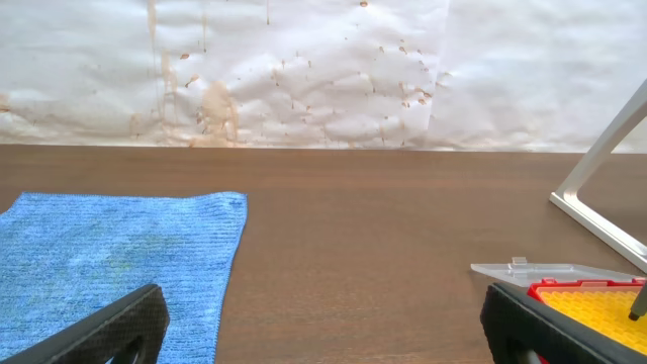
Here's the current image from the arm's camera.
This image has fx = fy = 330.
**What's the spacing between the jaw tips and the cloth at [111, 257]?**
32.6 cm

**What's the spacing between the jaw tips and the tip box at [597, 302]?**
28.6 cm

